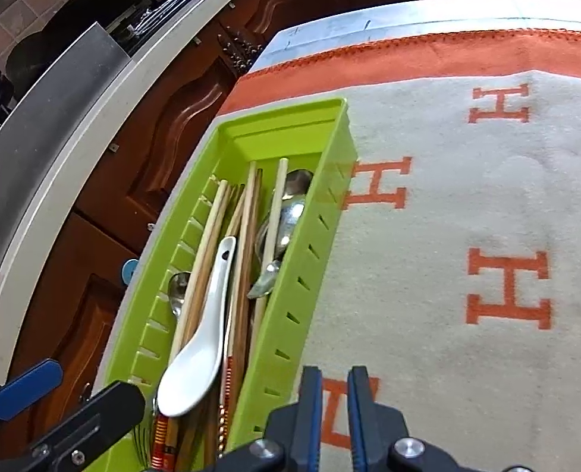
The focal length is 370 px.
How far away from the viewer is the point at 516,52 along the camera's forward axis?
0.812 ft

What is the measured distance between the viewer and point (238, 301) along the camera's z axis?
0.22 m

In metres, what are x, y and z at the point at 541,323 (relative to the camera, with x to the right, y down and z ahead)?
(0.122, 0.040, 0.143)

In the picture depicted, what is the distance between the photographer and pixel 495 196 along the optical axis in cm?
19.2

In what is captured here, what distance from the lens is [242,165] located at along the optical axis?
1.021ft

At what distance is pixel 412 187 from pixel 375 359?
0.11 meters

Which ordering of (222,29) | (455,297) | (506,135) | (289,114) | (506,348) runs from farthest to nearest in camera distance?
1. (222,29)
2. (289,114)
3. (506,135)
4. (455,297)
5. (506,348)

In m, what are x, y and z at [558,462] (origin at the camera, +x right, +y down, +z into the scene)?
(0.117, 0.097, 0.104)

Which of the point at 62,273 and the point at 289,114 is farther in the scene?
the point at 62,273

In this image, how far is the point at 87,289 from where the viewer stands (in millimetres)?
389

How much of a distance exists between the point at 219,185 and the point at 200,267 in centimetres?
7.7

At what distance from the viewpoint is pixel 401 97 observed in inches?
10.91

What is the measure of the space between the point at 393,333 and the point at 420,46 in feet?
0.93

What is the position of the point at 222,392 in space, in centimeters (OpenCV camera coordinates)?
(-4.1, 8.8, 19.2)

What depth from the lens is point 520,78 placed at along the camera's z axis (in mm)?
229

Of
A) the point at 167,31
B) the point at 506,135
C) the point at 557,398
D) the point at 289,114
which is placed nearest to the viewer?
the point at 557,398

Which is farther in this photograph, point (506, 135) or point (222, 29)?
point (222, 29)

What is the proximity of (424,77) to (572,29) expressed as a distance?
0.19 metres

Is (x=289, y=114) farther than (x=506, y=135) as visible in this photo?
Yes

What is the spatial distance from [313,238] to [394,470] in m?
0.15

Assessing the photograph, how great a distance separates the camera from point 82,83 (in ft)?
1.32

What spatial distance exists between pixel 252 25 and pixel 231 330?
639 millimetres

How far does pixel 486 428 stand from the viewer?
0.13 metres
